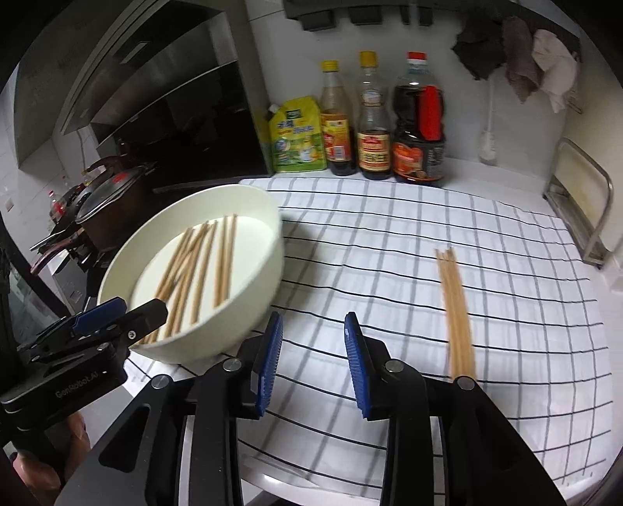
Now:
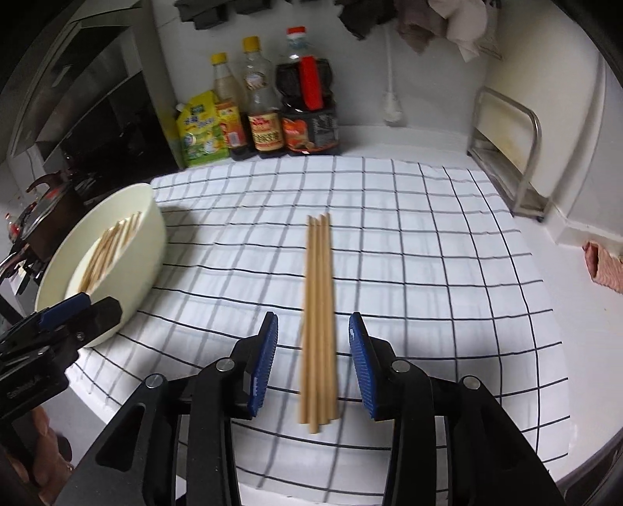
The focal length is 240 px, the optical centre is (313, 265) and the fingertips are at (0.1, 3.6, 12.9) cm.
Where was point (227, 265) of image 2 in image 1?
[364, 291]
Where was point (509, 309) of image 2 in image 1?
[582, 346]
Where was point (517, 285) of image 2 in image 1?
[586, 326]
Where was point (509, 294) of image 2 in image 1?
[582, 334]
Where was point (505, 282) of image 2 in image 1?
[579, 323]
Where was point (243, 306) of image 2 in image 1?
[390, 336]
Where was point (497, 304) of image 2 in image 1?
[575, 342]
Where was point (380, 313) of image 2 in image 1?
[502, 346]
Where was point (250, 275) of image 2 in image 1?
[392, 304]
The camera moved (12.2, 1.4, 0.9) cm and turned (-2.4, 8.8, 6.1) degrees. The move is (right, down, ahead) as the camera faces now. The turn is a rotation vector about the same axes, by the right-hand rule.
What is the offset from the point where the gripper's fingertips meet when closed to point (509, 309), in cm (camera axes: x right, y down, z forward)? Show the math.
Same point in image 1: (582, 346)
Lens distortion: too large to triangulate
Depth by eye ≈ 18.1 cm
Right of the camera ≈ 20.2 cm
Down from the camera ≈ 4.5 cm
Offset = (right, down, depth) − fingertips = (20.2, 4.5, 18.1) − (0.1, 3.6, 12.9) = (20.1, 0.9, 5.2) cm
Between the fingers? no
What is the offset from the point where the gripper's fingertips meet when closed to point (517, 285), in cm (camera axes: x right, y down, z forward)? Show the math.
Same point in image 1: (586, 326)
Lens distortion: too large to triangulate
Depth by eye ≈ 19.2 cm
Right of the camera ≈ 22.5 cm
Down from the camera ≈ 2.3 cm
Offset = (right, down, depth) − fingertips = (22.5, 2.3, 19.2) − (0.1, 3.6, 12.9) = (22.4, -1.3, 6.3) cm
Between the fingers? no
